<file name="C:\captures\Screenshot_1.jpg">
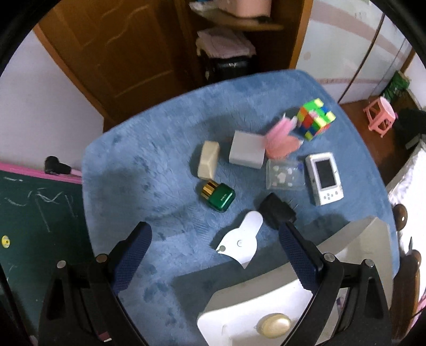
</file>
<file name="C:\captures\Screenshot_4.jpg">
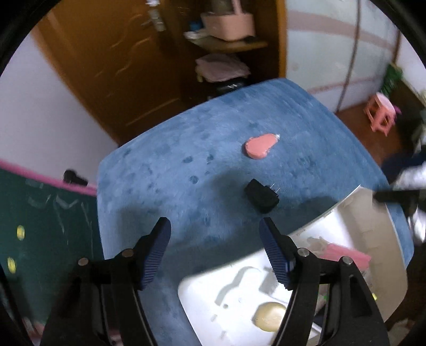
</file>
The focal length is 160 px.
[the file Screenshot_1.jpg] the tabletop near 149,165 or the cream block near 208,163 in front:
cream block
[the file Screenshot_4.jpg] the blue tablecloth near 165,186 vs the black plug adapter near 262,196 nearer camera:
black plug adapter
